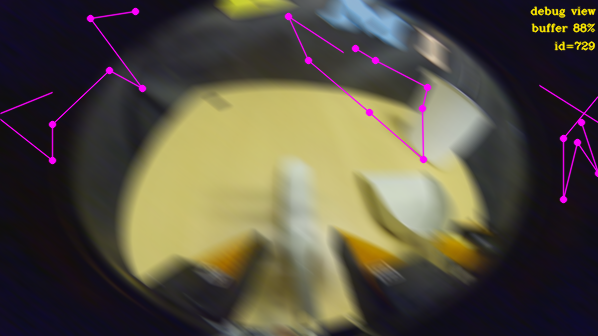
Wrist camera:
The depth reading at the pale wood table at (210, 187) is 20.1 cm.
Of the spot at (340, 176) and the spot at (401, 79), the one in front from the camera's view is the spot at (340, 176).
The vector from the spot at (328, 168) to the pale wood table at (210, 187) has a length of 19.0 cm.
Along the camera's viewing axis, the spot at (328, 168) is 23.8 cm out.
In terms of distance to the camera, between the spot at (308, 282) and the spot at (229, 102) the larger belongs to the spot at (229, 102).
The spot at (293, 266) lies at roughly 11.2 cm from the camera.
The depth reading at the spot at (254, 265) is 9.0 cm.
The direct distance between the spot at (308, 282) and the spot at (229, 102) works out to 47.5 cm.
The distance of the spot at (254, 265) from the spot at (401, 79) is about 78.4 cm.
